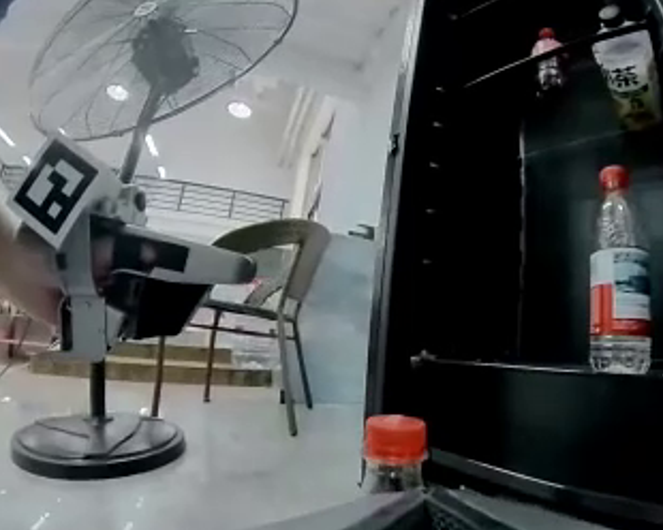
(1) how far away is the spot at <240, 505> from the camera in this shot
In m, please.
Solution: About 0.474 meters
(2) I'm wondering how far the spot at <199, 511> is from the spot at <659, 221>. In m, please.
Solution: About 0.885 meters
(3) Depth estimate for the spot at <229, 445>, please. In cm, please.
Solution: About 80.7 centimeters
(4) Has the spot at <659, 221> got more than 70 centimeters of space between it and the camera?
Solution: No
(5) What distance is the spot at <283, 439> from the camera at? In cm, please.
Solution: About 89.3 centimeters
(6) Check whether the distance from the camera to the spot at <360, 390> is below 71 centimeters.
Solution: No
